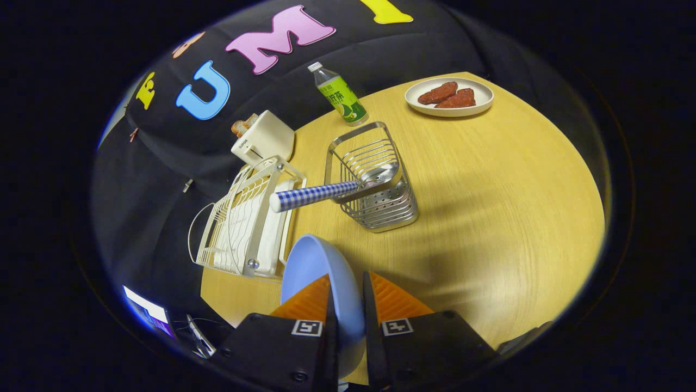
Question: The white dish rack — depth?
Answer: 405 millimetres.

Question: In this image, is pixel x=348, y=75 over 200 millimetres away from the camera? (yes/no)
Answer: Yes.

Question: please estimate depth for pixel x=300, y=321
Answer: 64 millimetres.

